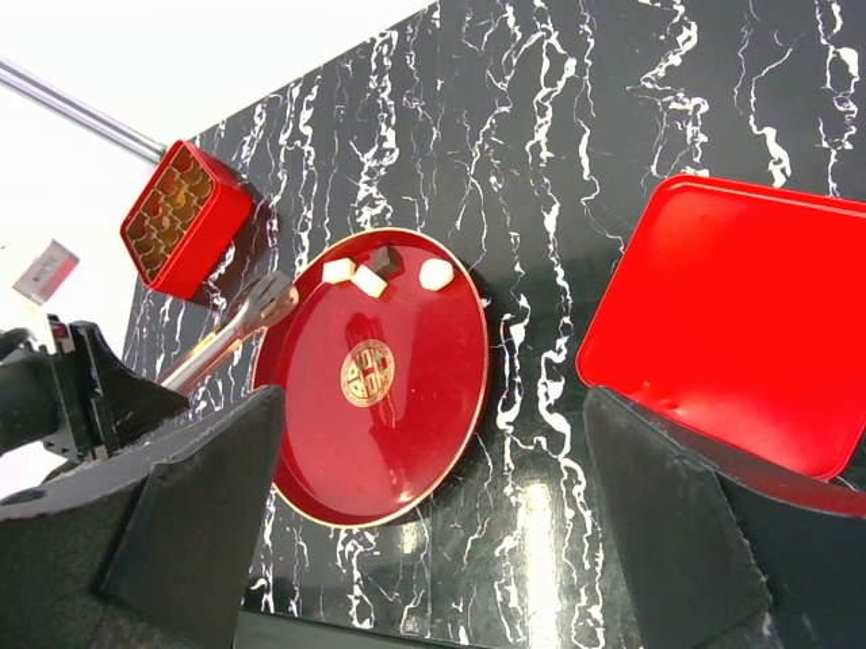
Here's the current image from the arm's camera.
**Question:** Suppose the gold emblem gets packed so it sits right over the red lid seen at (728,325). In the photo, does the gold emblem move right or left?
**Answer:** Right.

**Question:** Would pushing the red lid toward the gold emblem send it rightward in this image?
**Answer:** No.

